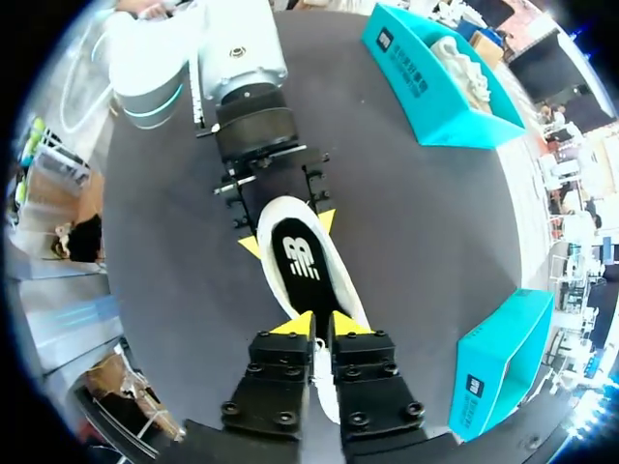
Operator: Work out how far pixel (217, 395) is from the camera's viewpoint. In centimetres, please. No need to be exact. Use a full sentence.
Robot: The distance between the lens and pixel (217, 395) is 24 centimetres.
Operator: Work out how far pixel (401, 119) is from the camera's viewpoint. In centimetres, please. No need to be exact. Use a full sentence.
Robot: The distance between the lens and pixel (401, 119) is 33 centimetres.
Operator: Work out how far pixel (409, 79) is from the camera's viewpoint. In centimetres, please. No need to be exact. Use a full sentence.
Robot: The distance between the lens and pixel (409, 79) is 27 centimetres.
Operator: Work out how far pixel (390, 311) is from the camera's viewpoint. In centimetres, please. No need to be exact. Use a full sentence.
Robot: The distance between the lens and pixel (390, 311) is 30 centimetres.
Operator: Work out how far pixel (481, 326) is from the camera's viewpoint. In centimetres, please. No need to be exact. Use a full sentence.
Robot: The distance between the lens and pixel (481, 326) is 33 centimetres.
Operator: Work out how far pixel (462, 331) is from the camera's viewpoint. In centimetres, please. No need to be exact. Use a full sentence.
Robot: The distance between the lens and pixel (462, 331) is 33 centimetres.
